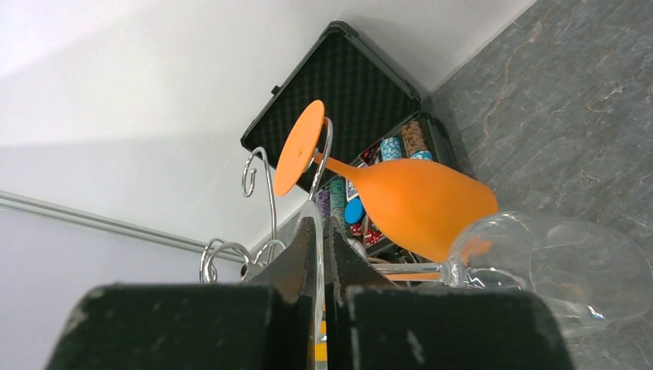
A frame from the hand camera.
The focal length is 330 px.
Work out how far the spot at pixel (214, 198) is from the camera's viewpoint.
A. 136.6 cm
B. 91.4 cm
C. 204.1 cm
B. 91.4 cm
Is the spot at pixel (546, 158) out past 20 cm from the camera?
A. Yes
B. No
A. Yes
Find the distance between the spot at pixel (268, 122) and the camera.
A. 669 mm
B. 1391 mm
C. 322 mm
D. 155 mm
A. 669 mm
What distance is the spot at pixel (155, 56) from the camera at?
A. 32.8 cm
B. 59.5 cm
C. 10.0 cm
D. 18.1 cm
B. 59.5 cm
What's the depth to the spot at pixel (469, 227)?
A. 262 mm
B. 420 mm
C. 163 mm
A. 262 mm
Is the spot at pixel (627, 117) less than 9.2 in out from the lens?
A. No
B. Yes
A. No
